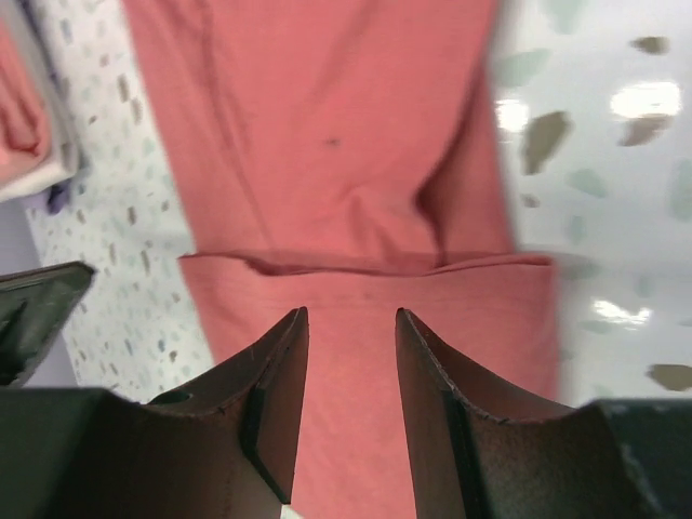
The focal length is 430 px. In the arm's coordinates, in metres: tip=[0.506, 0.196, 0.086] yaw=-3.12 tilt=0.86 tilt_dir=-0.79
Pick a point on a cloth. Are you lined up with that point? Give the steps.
Cloth: at (328, 130)
Spot straight below the gripper: (436, 275)
Offset right in the image: about -0.069 m
Offset up in the image: about 0.064 m
Image right, in the arm's axes = (cos(yaw), sin(yaw)) = (cos(-3.12), sin(-3.12)) = (-1.000, -0.022)
Image up, in the arm's axes = (-sin(yaw), cos(yaw)) = (0.022, -1.000)
Move = offset right * image right + offset up * image up = -0.069 * (-1.000, -0.022) + 0.064 * (0.022, -1.000) = (0.070, -0.062) m
Goal = tip + move = (0.506, 0.196) + (0.070, -0.062) = (0.576, 0.134) m
Length of the move = sqrt(0.070^2 + (-0.062)^2) = 0.094 m
Lined up (within 0.02 m)? 0.094 >= 0.02, so no
